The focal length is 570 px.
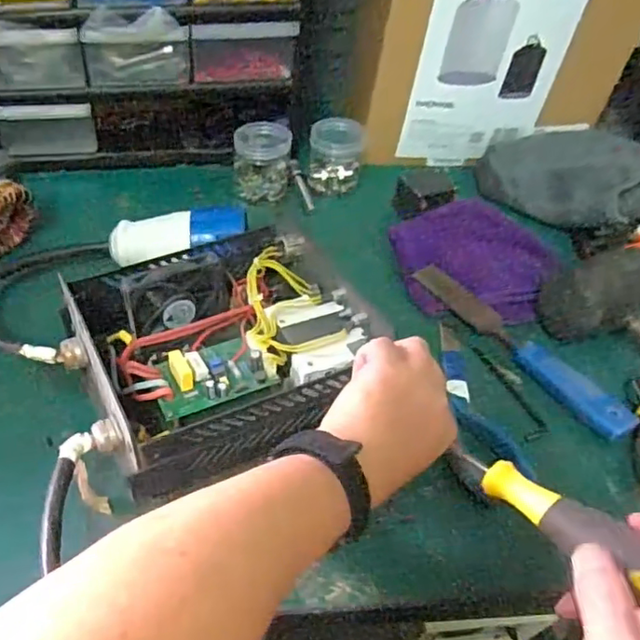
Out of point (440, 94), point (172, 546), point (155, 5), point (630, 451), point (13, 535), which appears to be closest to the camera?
point (172, 546)

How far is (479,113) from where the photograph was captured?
2.452 feet

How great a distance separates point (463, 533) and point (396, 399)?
0.460 ft

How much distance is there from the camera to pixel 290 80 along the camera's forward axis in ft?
2.327

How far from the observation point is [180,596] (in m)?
0.183

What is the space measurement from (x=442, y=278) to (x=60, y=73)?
1.529ft

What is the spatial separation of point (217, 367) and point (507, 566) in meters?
0.247

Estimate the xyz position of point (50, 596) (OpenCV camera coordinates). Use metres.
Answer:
(-0.094, 0.097, 0.174)

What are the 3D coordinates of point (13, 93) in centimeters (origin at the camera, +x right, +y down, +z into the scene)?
(-34.4, -24.5, 63.8)

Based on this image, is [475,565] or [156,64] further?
[156,64]

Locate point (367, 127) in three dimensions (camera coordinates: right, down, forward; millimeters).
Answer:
(45, -217, 753)

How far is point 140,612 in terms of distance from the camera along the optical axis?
0.170 meters

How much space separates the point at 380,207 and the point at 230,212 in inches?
7.25

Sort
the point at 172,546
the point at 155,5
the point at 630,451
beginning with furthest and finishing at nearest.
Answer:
the point at 155,5 → the point at 630,451 → the point at 172,546

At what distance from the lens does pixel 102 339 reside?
443 mm

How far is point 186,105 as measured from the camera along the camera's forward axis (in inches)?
29.17

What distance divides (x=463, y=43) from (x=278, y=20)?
0.196 meters

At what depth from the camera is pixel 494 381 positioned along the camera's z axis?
0.541 m

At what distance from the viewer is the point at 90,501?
38.1cm

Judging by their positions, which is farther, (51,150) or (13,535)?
(51,150)

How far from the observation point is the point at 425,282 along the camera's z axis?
60.3 cm

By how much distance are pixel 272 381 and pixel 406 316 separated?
0.207 m
